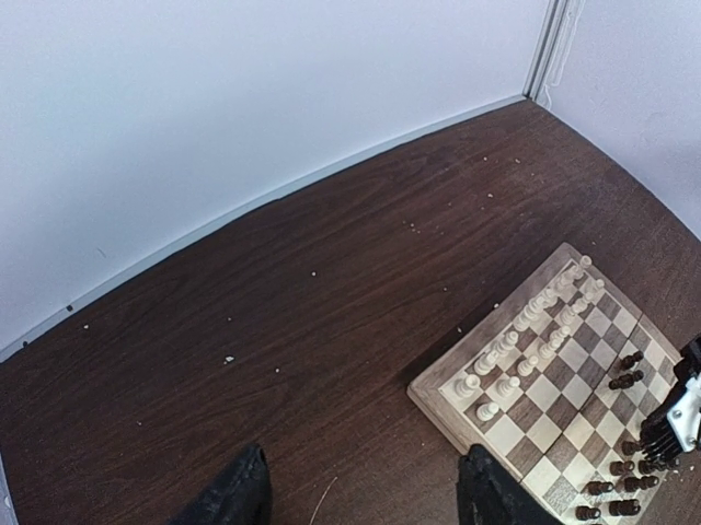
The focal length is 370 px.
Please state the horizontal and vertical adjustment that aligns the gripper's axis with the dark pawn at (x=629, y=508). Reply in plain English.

To center the dark pawn at (x=629, y=508) on the tool axis, the gripper moves 247mm right and 206mm down.

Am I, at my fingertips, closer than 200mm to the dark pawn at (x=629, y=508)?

nope

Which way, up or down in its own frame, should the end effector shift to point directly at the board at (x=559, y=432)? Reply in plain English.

In gripper coordinates, the vertical direction toward the board at (x=559, y=432) is down.

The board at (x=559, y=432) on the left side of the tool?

nope

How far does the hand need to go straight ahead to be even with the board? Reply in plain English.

Along where the gripper points, the separation between its tips and the board is 152mm.

